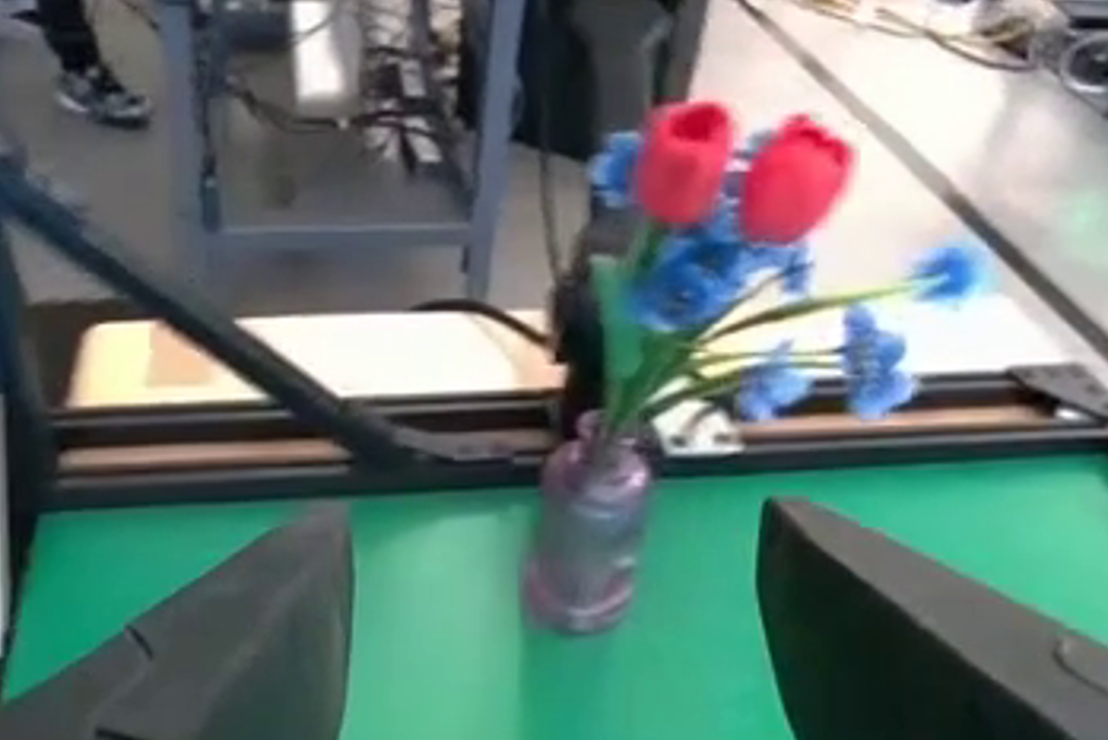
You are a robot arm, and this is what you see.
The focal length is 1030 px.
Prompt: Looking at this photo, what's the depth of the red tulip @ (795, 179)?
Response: It's roughly 33.7 cm from the lens.

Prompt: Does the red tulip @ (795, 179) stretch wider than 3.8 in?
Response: Nope

